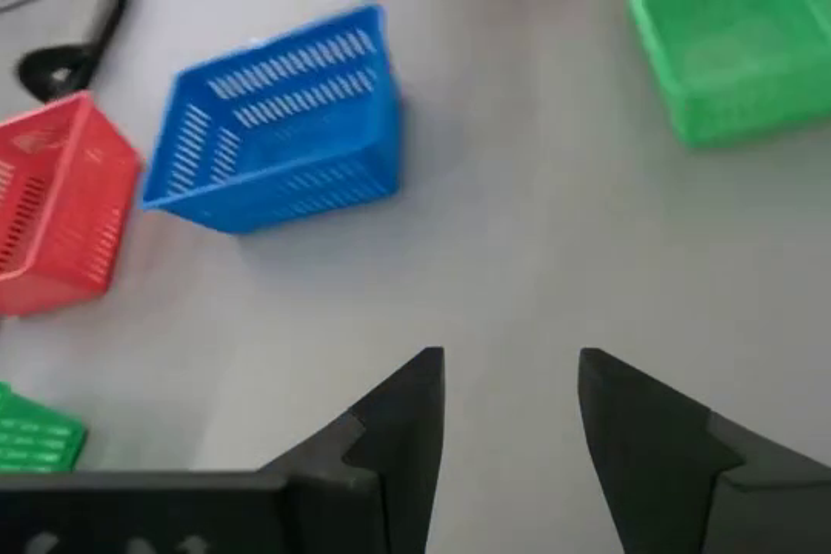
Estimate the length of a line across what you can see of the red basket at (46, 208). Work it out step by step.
True size ≈ 15.1 cm
Edges: (56, 100), (56, 308)
Apparent size = 308 - 100 = 208 px
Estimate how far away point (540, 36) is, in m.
0.32
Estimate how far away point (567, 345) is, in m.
0.24
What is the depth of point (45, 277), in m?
0.32
